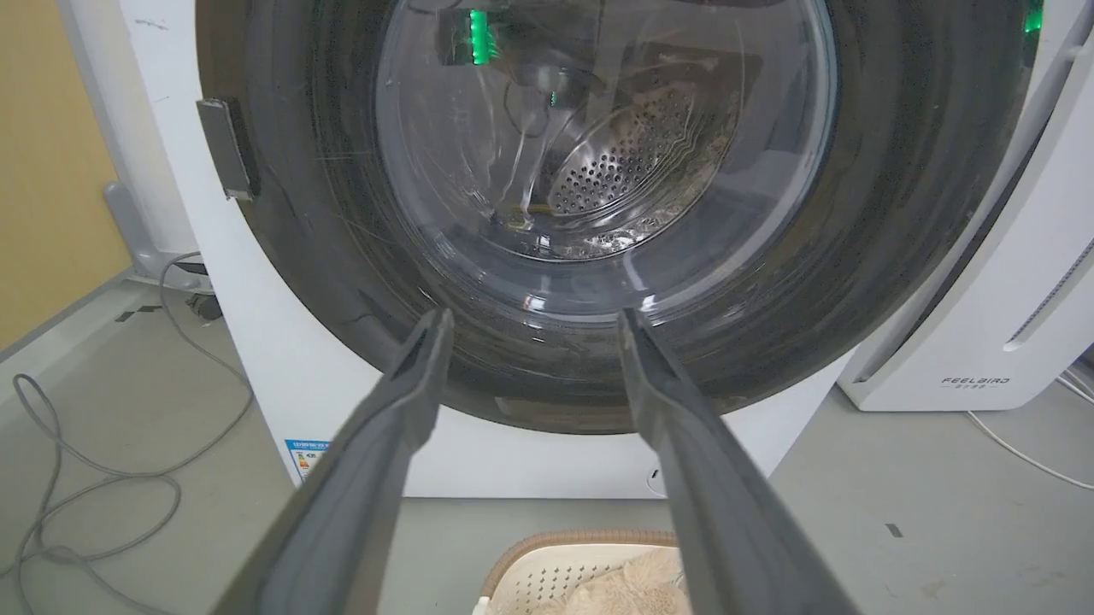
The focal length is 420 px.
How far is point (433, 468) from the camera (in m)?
0.491
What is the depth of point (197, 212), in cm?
30.9
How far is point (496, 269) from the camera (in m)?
0.375
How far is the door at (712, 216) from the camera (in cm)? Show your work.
Actual size ≈ 48.8 cm
Opposite edges: (244, 216), (970, 216)
Size in the image = 970 - 244 = 726 px
Depth = focal length × actual size / size in the image = 420 × 48.8 / 726 = 28.2 cm
